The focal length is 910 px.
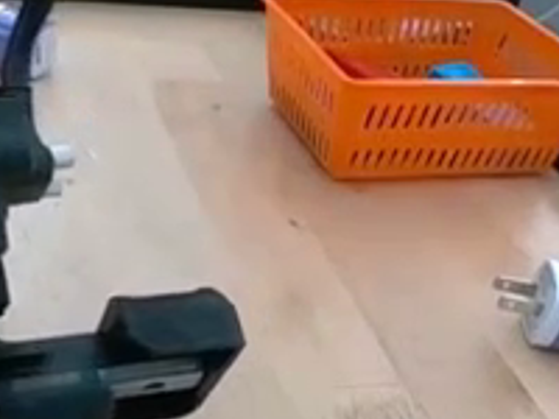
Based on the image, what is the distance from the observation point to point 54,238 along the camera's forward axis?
1.197 feet

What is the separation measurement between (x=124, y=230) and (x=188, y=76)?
0.559 feet

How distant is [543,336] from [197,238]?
5.64 inches

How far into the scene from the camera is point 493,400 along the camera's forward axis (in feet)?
1.09

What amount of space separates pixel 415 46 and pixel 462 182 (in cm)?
11.2

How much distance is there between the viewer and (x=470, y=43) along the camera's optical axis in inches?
22.03

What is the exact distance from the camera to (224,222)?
1.318 ft

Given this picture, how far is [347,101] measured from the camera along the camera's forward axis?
42.5cm

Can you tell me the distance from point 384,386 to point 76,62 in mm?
282

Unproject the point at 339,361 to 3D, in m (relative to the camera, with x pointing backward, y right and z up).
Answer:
(-0.334, 0.021, -0.056)

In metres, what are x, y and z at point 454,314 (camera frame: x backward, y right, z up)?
(-0.376, 0.069, -0.043)

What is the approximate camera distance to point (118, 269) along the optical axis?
355 millimetres

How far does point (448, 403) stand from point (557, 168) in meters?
0.22

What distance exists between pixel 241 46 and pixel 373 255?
226 millimetres

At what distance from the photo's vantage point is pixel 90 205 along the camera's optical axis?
1.283ft

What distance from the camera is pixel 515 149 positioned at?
47.6 centimetres

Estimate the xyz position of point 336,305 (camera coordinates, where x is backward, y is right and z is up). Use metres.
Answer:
(-0.365, 0.022, -0.039)

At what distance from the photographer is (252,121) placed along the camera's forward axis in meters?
0.49
